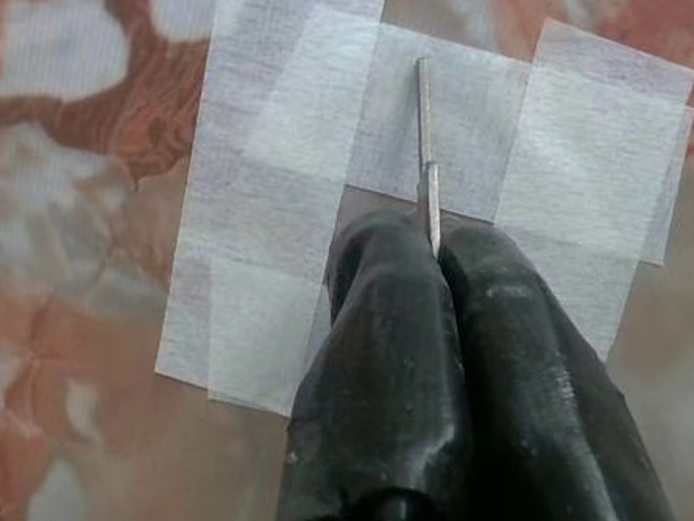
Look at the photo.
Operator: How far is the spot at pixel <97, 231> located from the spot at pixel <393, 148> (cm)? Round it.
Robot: Roughly 7 cm.
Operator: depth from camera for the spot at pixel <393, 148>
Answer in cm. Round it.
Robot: Roughly 14 cm.
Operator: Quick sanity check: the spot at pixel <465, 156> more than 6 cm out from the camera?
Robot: Yes.
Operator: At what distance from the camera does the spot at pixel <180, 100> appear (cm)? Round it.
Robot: Roughly 14 cm.
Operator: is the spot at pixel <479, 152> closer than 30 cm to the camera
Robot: Yes.
